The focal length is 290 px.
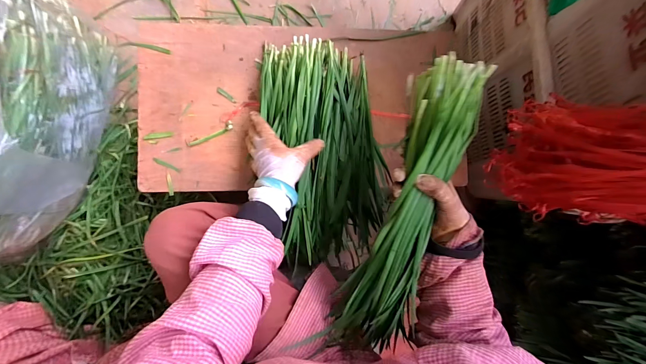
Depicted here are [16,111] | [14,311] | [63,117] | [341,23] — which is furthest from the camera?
[341,23]

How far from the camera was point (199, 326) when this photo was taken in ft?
0.89

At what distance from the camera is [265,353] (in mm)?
374

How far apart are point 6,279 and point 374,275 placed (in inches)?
33.47

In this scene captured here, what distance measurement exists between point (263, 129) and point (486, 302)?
0.38 m

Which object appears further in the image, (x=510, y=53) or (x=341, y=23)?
(x=341, y=23)

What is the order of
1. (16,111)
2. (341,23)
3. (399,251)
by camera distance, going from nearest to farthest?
1. (399,251)
2. (16,111)
3. (341,23)

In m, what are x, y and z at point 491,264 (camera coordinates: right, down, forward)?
(0.427, 0.207, 0.736)

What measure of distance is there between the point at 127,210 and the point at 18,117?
0.931 feet

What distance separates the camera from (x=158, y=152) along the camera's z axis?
489 mm

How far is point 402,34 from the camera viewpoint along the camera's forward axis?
548mm

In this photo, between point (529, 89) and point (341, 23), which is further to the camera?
point (341, 23)

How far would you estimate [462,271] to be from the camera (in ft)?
1.17

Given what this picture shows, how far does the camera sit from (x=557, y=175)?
1.196 feet

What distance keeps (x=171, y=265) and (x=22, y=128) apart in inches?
13.36

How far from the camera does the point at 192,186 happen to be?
0.49 meters

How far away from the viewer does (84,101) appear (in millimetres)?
567

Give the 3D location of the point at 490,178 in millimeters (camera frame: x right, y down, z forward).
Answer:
(269, -6, 466)

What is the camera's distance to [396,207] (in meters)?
0.36

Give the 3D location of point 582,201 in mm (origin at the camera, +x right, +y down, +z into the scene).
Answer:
(322, 24, 359)

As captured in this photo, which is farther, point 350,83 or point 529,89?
point 529,89

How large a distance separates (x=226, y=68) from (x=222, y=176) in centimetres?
19.0

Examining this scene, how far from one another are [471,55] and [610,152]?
51.0 cm
